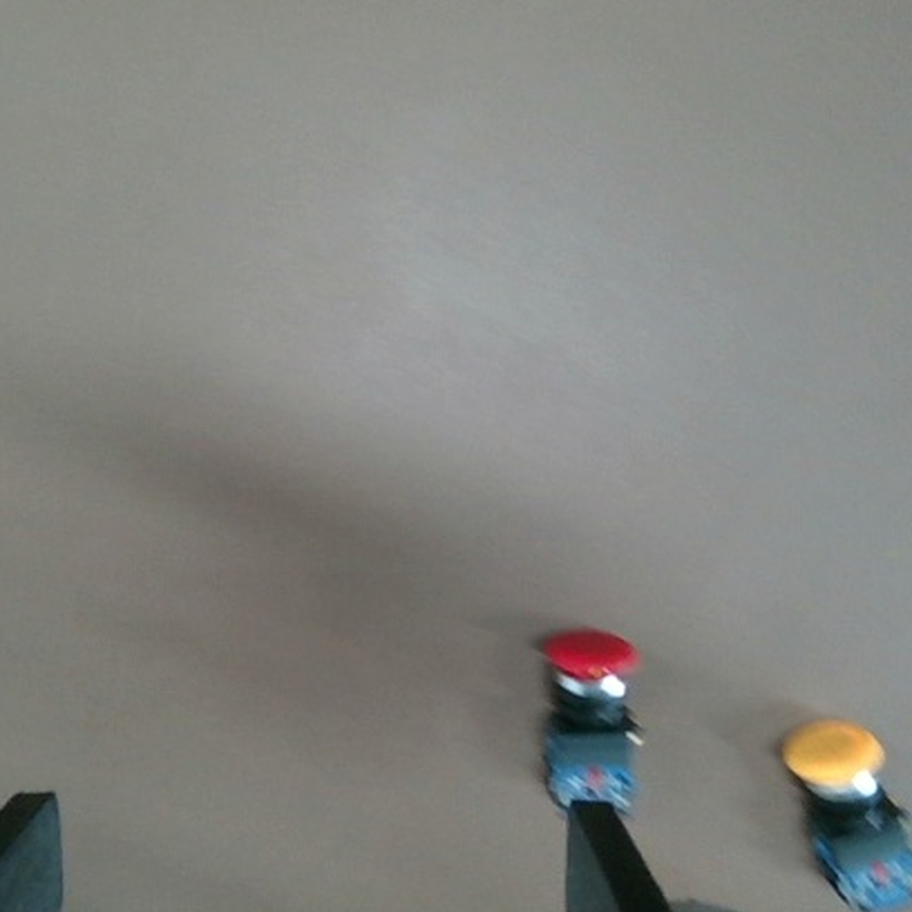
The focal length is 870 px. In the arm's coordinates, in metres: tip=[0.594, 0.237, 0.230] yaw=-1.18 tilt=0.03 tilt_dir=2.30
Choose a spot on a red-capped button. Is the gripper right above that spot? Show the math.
Red-capped button: at (586, 662)
Where the gripper would land: (366, 572)
Offset right in the picture ≈ 0.095 m
Offset up in the picture ≈ -0.034 m
Picture right, in the arm's axes = (cos(yaw), sin(yaw)) = (cos(-1.18), sin(-1.18)) = (0.381, -0.925)
Picture up, in the arm's axes = (-sin(yaw), cos(yaw)) = (0.925, 0.381)
Move = offset right · picture right + offset up · picture up = 0.095 · (0.381, -0.925) + (-0.034) · (0.925, 0.381) = (0.005, -0.101) m
Goal = tip + move = (0.594, 0.237) + (0.005, -0.101) = (0.599, 0.136) m
Length of the move = √(0.005² + (-0.101)²) = 0.101 m
Lined up (within 0.02 m)? 0.101 ≥ 0.02, so no
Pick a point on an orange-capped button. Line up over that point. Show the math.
Orange-capped button: at (837, 754)
Where the gripper would land: (366, 572)
Offset right in the picture ≈ 0.208 m
Offset up in the picture ≈ -0.079 m
Picture right, in the arm's axes = (cos(yaw), sin(yaw)) = (cos(-1.18), sin(-1.18)) = (0.381, -0.925)
Picture up, in the arm's axes = (-sin(yaw), cos(yaw)) = (0.925, 0.381)
Move = offset right · picture right + offset up · picture up = 0.208 · (0.381, -0.925) + (-0.079) · (0.925, 0.381) = (0.006, -0.222) m
Goal = tip + move = (0.594, 0.237) + (0.006, -0.222) = (0.600, 0.015) m
Length of the move = √(0.006² + (-0.222)²) = 0.222 m
Lined up before moving (within 0.02 m)? 0.222 ≥ 0.02, so no
